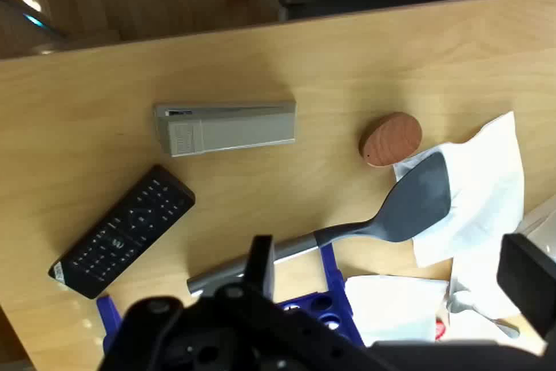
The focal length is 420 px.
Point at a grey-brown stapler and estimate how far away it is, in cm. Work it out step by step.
Position in the image: (229, 129)
Edges: (224, 103), (225, 150)
Size in pixels = sqrt((225 - 224)^2 + (150 - 103)^2) = 47 px
True size: about 4.6 cm
Distance from the camera = focal length * true size / size in pixels = 420 * 4.6 / 47 = 41.1 cm
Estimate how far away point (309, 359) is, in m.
0.083
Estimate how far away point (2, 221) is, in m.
0.423
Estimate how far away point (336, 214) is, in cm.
51.0
